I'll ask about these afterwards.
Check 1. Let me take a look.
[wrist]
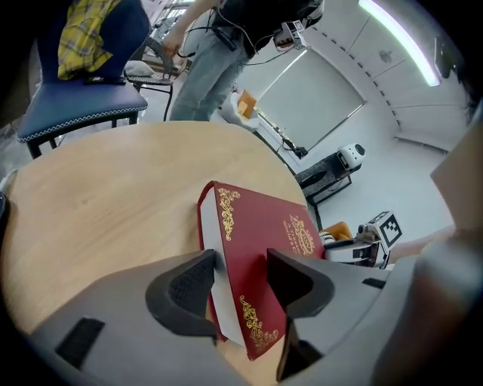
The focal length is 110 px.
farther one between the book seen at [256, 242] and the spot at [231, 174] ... The spot at [231, 174]
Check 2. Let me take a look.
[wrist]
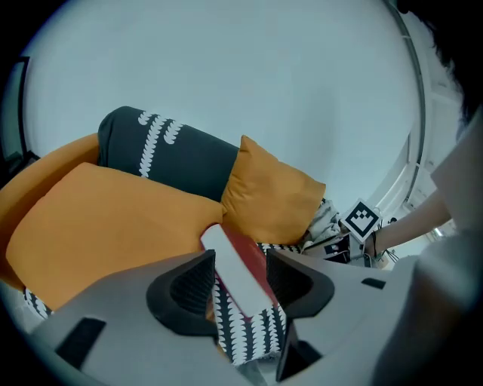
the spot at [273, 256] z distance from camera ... 3.2 inches
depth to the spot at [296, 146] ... 20.2 inches
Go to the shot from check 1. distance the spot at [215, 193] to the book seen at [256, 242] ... 2.5 inches
